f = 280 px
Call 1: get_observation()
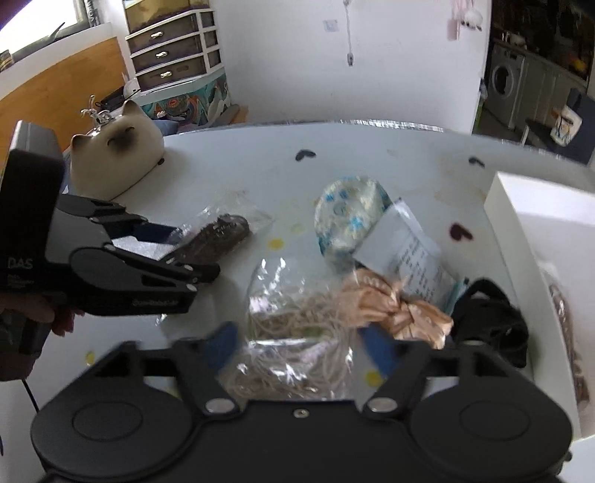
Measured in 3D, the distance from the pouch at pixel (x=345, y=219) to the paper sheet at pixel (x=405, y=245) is 0.053 metres.
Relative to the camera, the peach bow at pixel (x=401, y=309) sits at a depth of 0.182 metres.
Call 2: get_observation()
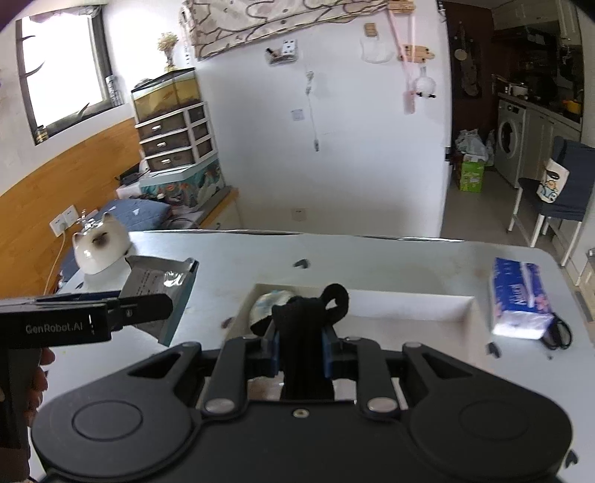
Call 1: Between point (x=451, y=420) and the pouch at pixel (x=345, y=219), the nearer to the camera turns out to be point (x=451, y=420).
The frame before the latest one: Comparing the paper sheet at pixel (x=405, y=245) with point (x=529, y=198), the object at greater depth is point (x=529, y=198).
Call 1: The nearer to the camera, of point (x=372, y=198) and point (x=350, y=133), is point (x=372, y=198).
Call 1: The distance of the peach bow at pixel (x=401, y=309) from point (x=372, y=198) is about 0.094 metres.
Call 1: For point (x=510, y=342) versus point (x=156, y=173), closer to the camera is point (x=510, y=342).
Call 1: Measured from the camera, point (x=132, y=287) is 0.130 metres away.
